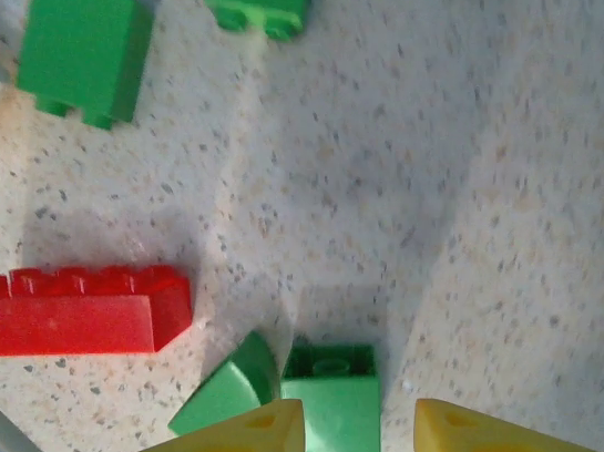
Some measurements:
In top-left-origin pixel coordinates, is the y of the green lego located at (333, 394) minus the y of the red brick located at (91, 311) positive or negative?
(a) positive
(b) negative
(a)
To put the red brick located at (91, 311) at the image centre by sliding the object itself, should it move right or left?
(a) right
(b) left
(a)
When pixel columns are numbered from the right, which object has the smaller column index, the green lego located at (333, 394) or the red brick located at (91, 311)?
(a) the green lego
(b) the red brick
(a)
